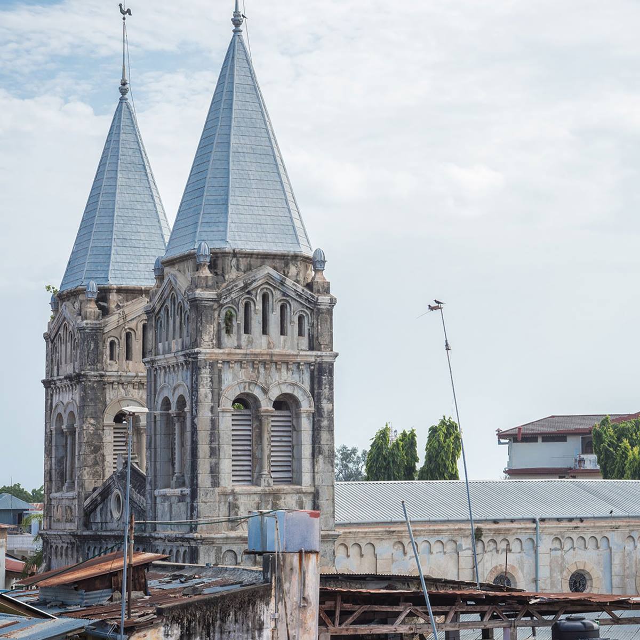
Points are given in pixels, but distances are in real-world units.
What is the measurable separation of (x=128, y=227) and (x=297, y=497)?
54.2 feet

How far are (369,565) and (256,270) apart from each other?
38.3ft

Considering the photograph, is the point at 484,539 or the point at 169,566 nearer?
the point at 169,566

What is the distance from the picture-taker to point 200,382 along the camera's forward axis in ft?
157

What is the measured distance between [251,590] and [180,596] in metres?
2.89

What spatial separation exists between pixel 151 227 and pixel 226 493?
16.1 metres

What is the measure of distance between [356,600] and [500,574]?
1846 centimetres

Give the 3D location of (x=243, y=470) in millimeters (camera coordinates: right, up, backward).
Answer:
(-2587, -5093, -48656)

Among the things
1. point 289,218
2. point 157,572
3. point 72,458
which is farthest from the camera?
point 72,458

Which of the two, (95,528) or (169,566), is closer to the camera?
(169,566)

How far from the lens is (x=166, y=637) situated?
31.7 m

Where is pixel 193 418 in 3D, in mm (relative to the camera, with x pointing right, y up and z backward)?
(-4232, -3288, -48094)

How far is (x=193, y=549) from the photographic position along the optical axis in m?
47.5

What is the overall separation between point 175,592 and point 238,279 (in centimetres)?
1459

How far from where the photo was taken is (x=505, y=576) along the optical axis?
55125mm

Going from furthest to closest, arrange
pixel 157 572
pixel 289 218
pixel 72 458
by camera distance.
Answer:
pixel 72 458 > pixel 289 218 > pixel 157 572

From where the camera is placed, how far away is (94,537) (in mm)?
56000

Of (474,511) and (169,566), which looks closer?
(169,566)

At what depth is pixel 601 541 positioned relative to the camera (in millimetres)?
58406

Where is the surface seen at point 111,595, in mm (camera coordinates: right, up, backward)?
(-5254, -6932, -36219)

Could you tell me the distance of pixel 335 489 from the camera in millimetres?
56938

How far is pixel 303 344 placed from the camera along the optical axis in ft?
163

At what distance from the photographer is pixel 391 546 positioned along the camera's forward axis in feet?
173
